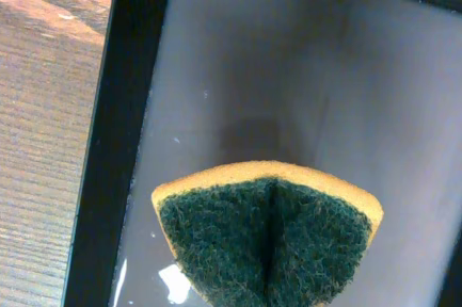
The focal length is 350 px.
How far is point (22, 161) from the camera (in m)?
0.17
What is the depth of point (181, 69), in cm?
16.7
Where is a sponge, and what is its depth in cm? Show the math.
Location: (269, 224)
Endpoints: (201, 295), (364, 192)
Size in pixels = sqrt((364 - 201)**2 + (295 - 192)**2) = 193 px
Real size ~ 4.8 cm
Distance from the camera = focal length * real size / size in pixels = 350 * 4.8 / 193 = 8.7 cm
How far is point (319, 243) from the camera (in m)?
0.08
